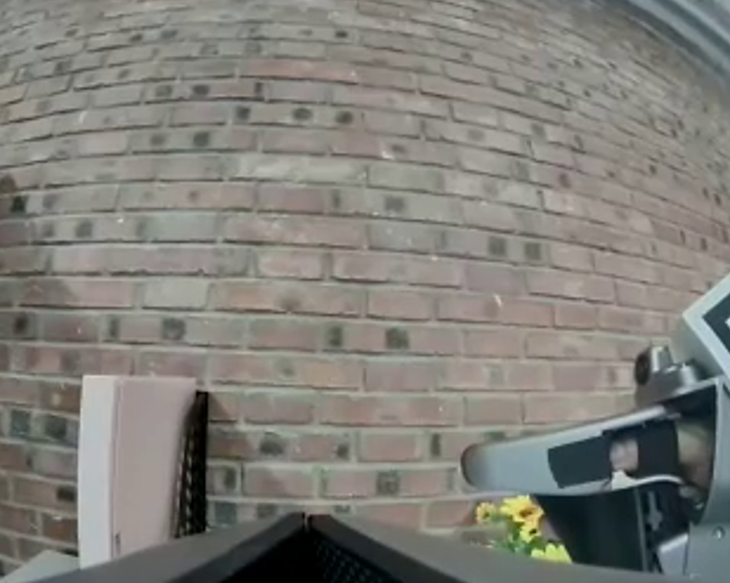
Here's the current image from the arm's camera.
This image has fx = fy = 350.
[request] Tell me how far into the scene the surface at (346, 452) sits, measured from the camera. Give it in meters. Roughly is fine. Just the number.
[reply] 0.52
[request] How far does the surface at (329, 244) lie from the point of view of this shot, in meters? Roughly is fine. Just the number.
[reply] 0.59
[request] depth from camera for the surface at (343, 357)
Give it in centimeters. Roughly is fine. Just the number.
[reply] 55
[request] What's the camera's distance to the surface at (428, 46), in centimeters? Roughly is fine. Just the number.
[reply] 76
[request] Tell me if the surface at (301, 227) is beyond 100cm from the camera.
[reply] no
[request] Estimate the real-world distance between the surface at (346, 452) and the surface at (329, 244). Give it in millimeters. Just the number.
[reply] 338
